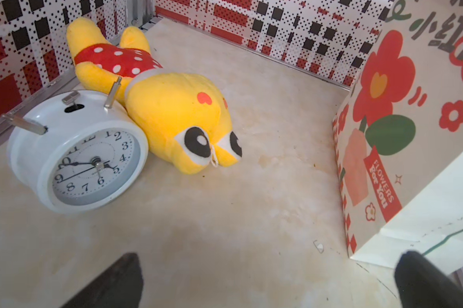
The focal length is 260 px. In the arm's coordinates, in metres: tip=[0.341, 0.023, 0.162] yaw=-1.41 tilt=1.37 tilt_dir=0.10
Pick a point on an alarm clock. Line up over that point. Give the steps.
Alarm clock: at (80, 150)
Where the gripper would land: below the image
Offset right in the image ~ -0.123 m
Offset up in the image ~ 0.099 m
Image right, in the arm's axes = (cos(yaw), sin(yaw)) = (cos(-1.41), sin(-1.41)) = (0.160, -0.987)
Image up, in the arm's axes = (-sin(yaw), cos(yaw)) = (0.987, 0.160)
Move = offset right * image right + offset up * image up = -0.123 * (0.160, -0.987) + 0.099 * (0.987, 0.160) = (0.078, 0.137) m
New position = tip + move = (0.341, 0.023) + (0.078, 0.137) = (0.419, 0.160) m
Length of the move = sqrt(0.078**2 + 0.137**2) = 0.158 m
Lined up to begin with (within 0.02 m)? 0.158 >= 0.02, so no
